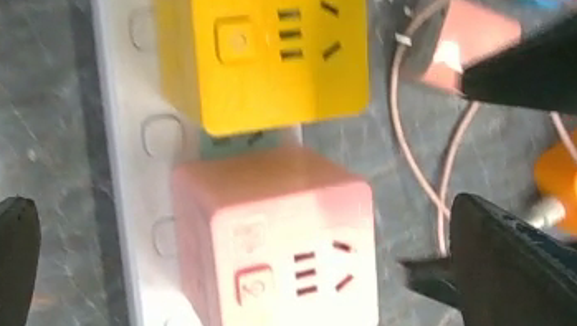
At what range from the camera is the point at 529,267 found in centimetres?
10.9

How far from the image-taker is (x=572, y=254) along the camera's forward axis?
112 mm

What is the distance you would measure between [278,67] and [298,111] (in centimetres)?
1.6

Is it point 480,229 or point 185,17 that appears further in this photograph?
point 185,17

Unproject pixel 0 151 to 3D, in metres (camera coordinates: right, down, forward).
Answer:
(-0.117, -0.005, 0.286)

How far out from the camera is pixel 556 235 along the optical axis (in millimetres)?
397

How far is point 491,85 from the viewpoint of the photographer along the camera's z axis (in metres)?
0.25

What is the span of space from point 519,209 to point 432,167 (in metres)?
0.06

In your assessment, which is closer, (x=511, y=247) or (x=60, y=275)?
(x=511, y=247)

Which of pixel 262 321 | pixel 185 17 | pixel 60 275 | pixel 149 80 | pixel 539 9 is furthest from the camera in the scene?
pixel 539 9

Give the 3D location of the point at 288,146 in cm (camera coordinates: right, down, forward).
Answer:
(0.0, -0.7, 29.6)

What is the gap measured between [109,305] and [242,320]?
0.10 metres

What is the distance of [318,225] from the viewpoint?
0.807 feet

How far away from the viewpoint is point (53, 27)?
11.10 inches

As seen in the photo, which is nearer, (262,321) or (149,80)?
(262,321)

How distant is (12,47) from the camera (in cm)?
27.8

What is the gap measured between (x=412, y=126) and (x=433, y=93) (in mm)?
20

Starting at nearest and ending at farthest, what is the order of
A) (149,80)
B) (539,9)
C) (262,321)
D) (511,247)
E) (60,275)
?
(511,247) → (262,321) → (149,80) → (60,275) → (539,9)

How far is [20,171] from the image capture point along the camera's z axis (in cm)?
29.1

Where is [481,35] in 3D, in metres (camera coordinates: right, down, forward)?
(0.087, -0.058, 0.326)

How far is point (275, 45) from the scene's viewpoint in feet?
0.74

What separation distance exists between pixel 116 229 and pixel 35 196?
1.49 inches

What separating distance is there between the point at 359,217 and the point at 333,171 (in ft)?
0.07
